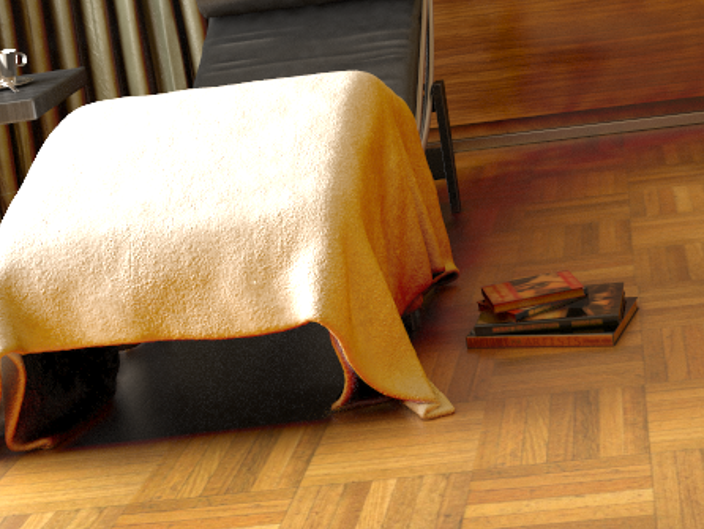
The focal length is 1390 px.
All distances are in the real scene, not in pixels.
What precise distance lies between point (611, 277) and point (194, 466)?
1.00 meters

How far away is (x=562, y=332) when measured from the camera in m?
2.53

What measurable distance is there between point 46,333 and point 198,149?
397 millimetres

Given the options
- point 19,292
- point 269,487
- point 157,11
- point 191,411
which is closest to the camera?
point 269,487

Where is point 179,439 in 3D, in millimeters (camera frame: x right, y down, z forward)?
(-280, 282, 2421)

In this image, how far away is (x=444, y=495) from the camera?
80.3 inches

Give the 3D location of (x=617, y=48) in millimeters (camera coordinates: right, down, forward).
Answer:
(805, -649, 4154)

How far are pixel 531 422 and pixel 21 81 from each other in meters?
1.59

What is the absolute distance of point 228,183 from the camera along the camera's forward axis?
7.80 feet

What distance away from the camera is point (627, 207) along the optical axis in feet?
11.1

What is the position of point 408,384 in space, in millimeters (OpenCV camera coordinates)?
(93, 192, 2332)

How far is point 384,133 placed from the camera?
262cm

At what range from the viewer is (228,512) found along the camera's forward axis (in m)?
2.11

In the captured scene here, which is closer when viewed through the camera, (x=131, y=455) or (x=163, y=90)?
(x=131, y=455)

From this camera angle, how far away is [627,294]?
9.00 ft

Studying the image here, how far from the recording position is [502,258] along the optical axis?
3128 mm

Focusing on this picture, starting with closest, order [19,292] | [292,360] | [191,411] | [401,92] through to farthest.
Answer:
1. [19,292]
2. [191,411]
3. [292,360]
4. [401,92]

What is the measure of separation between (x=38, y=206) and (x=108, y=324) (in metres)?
0.26

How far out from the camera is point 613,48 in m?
4.16

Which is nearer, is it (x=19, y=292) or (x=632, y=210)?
(x=19, y=292)

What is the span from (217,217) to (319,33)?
4.24 feet

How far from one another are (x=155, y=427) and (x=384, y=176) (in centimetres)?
59

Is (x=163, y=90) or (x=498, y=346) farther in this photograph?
(x=163, y=90)
